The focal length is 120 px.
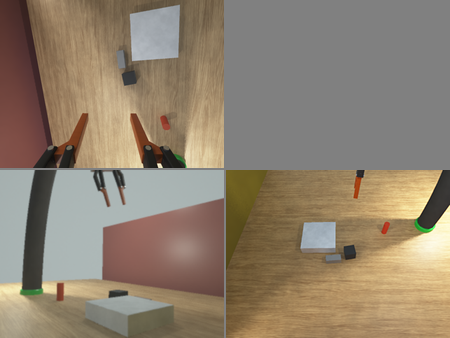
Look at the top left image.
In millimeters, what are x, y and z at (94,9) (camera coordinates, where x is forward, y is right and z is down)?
(431, -66, -275)

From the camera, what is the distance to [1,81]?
474 millimetres

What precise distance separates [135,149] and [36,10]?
735 millimetres

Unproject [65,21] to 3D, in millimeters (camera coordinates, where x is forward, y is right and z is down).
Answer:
(470, -189, -254)

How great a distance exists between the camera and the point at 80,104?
0.535 metres

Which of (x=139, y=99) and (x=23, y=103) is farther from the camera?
(x=23, y=103)

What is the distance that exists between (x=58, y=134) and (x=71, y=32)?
50.8 centimetres

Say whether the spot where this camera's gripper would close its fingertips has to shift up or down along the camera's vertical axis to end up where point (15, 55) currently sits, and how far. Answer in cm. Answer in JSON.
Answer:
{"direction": "up", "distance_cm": 17.3}

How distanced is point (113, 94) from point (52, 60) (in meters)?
0.313

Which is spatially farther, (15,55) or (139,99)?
(15,55)

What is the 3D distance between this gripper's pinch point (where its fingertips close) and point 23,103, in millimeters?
594

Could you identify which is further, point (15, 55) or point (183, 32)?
point (15, 55)

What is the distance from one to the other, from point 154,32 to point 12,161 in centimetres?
77.8

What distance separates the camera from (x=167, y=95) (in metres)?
0.429

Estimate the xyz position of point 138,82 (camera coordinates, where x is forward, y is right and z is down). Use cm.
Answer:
(44.5, 10.3, -0.7)

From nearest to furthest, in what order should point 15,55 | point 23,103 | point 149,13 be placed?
1. point 149,13
2. point 15,55
3. point 23,103

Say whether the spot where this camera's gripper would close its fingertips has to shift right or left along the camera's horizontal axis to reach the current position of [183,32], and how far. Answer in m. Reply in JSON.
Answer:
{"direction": "right", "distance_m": 0.233}

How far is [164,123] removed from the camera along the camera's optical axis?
399 millimetres

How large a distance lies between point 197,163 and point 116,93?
1.364ft

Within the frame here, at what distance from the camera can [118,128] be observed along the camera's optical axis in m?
0.511

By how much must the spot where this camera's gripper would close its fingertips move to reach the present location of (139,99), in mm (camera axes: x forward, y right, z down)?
(308, 112, 20)

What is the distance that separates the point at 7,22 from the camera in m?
0.495

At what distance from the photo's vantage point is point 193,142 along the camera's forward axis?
440mm

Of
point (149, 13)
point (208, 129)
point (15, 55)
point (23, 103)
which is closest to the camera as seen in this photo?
point (149, 13)

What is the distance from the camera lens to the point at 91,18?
44.1 cm

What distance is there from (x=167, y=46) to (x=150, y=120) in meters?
0.282

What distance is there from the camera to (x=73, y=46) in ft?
1.586
